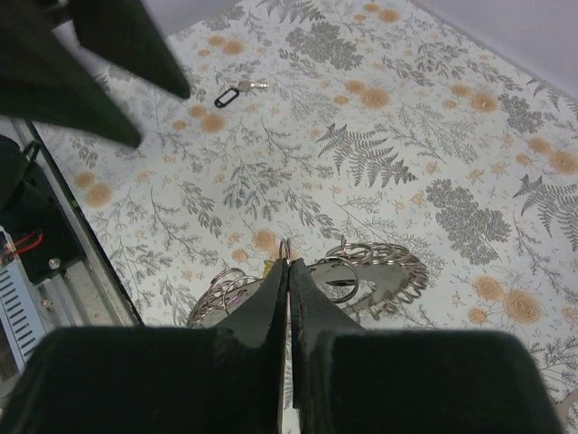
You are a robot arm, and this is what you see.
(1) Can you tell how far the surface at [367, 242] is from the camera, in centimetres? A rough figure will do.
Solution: Roughly 46cm from the viewpoint.
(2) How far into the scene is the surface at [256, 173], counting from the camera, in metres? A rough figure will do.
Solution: 0.51m or so.
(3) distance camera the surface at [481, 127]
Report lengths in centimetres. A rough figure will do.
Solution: Around 53cm.
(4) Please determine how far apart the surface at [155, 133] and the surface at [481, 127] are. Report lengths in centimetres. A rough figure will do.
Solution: ~51cm
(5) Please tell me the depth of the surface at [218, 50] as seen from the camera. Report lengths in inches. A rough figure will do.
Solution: Depth: 25in.
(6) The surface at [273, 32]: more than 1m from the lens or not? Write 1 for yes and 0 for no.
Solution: 0
